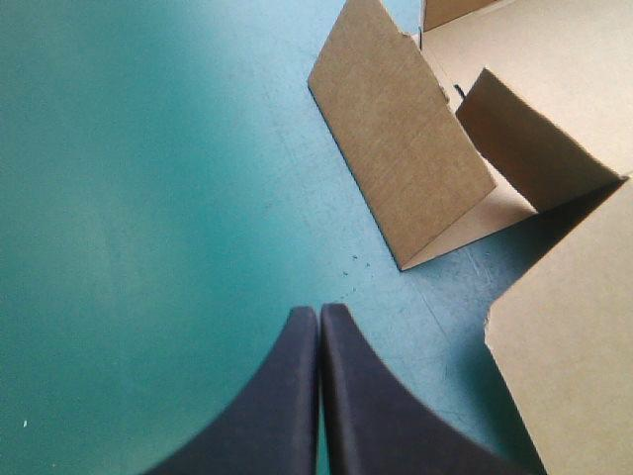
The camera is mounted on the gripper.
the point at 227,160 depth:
0.388 metres.
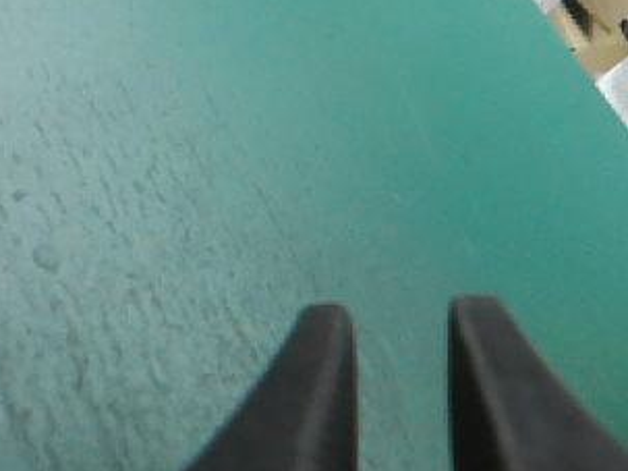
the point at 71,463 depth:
0.306 metres.
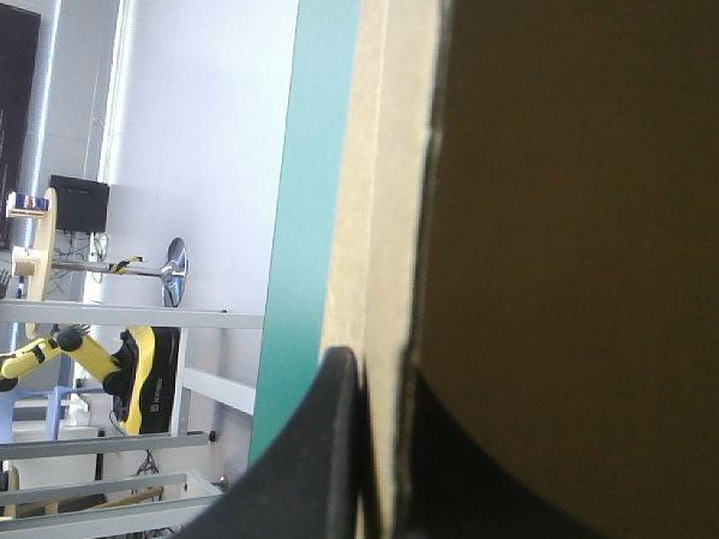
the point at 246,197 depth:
2.715 metres.
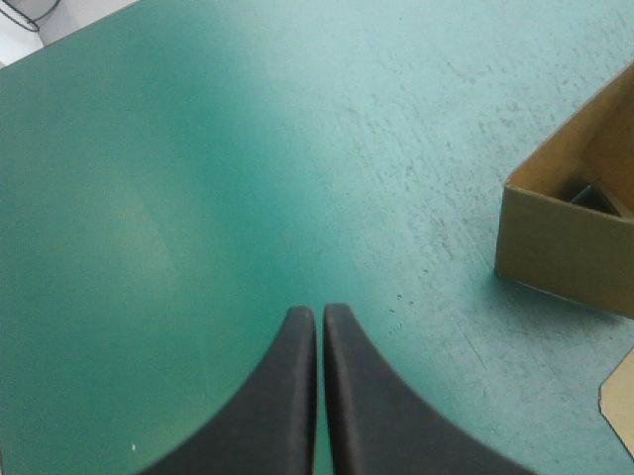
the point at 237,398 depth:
0.078 metres.
